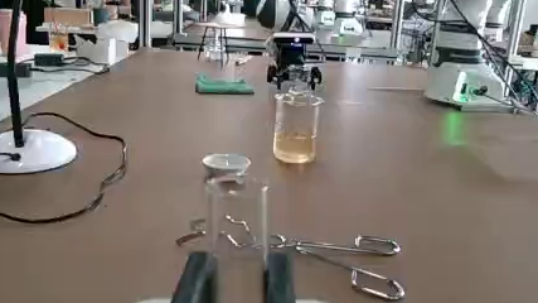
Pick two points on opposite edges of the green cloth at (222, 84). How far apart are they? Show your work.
Physical size ~ 14.5 cm
Edge pixels: (195, 83), (251, 86)
Size in pixels = sqrt((251 - 195)**2 + (86 - 83)**2) = 56 px
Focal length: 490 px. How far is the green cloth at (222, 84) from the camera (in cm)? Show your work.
Distance = focal length * physical size / size in pixels = 490 * 14.5 / 56 = 126.9 cm
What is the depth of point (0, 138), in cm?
71.6
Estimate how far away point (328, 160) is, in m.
0.79
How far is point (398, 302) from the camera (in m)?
0.44
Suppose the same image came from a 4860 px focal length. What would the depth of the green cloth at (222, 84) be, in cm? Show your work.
Distance = focal length * physical size / size in pixels = 4860 * 14.5 / 56 = 1258.4 cm
